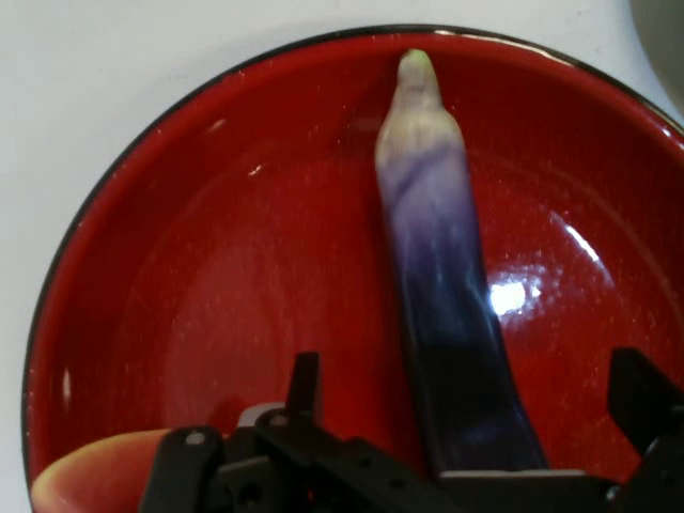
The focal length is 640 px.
**What depth would a depth sensor at the camera report for the point at column 192, row 121?**
~0.214 m

**So how far is the point at column 86, row 213 from the point at column 511, row 221?**
~0.145 m

**Distance of the point at column 118, row 391 from the lens?**
~0.235 m

**How far away from the viewer does the point at column 511, row 221 sit?**
~0.231 m

**Compare the depth of the point at column 86, row 213 and the point at column 61, row 27. Which is farther?**
the point at column 61, row 27

**What's the distance to the point at column 522, row 159 from the camera position?**
~0.228 m

